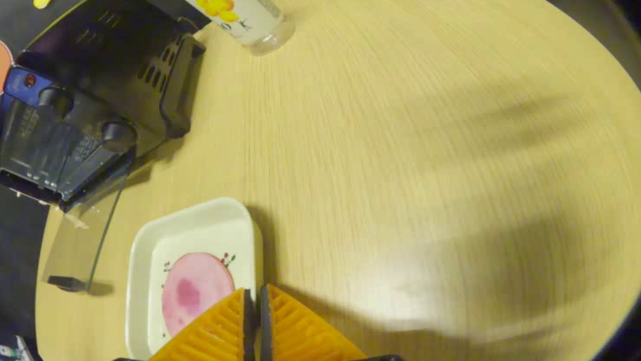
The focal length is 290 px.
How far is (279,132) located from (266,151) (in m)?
0.019

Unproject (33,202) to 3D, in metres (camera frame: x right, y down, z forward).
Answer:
(-1.065, 0.097, 0.633)

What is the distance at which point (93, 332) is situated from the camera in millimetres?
215

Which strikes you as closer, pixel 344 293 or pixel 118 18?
pixel 344 293

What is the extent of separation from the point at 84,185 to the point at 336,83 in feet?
1.237

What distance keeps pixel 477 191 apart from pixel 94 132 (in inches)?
12.19

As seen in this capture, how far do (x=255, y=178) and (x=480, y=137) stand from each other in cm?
15.3

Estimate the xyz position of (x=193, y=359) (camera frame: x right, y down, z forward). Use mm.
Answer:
(-39, 72, 71)

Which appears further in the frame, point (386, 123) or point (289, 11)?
point (289, 11)

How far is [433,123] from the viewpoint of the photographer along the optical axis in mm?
154

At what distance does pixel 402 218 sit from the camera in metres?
0.140

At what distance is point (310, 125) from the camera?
195 mm

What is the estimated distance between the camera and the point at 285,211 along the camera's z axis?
0.569 ft

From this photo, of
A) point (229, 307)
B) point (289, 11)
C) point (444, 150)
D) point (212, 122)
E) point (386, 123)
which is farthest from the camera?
point (289, 11)

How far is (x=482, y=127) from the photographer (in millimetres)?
139

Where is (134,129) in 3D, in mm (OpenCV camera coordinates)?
(-170, -56, 215)

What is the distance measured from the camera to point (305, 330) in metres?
0.100

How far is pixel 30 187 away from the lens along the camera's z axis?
0.265 m

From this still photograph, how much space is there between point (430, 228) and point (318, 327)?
74mm

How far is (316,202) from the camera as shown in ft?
0.548

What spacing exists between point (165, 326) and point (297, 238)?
128mm

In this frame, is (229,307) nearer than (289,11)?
Yes

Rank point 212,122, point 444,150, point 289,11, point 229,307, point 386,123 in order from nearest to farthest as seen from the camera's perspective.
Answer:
point 229,307
point 444,150
point 386,123
point 212,122
point 289,11
